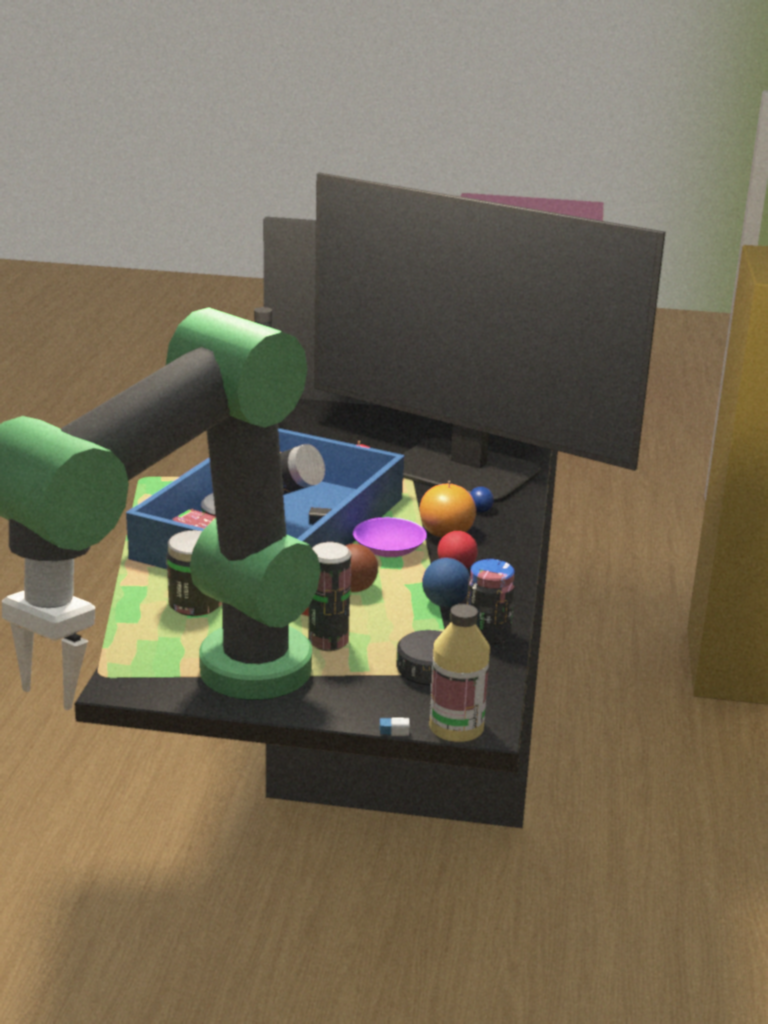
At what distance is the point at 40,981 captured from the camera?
99.50 inches

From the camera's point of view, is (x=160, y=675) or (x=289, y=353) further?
(x=160, y=675)

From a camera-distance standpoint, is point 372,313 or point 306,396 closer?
point 372,313

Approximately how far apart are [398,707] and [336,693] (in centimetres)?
8.0

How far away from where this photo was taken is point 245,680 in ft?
5.542

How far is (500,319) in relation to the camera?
7.222 feet

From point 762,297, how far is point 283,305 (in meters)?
1.091

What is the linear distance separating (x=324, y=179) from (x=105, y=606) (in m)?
1.788

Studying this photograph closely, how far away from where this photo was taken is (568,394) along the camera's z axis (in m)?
2.184

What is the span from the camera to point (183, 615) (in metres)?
1.884

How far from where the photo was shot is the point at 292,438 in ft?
7.466

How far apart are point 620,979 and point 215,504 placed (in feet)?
4.669

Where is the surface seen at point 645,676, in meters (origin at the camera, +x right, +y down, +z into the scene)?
(0.653, 0.411, 3.526)

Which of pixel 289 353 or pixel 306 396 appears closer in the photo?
pixel 289 353

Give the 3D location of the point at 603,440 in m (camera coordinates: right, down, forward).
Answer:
(0.339, -0.110, 2.179)

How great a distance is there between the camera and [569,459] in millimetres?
4758

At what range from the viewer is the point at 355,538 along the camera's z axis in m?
2.055

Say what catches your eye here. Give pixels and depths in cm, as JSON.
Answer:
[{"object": "bowl", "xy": [390, 536], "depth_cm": 210.5}, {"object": "plug", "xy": [395, 726], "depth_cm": 163.9}]
